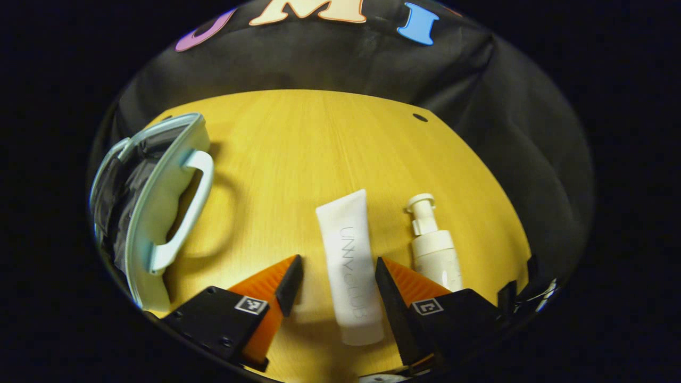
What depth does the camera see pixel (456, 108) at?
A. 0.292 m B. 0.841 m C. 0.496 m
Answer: C. 0.496 m
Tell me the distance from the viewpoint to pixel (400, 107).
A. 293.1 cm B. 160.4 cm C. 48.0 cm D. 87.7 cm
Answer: C. 48.0 cm
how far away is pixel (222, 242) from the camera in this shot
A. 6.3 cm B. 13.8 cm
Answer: B. 13.8 cm
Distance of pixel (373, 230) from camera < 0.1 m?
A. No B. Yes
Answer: A. No
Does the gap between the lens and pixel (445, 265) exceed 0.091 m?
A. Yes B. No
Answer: A. Yes
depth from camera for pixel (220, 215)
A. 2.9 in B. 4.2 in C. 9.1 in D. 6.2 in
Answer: D. 6.2 in
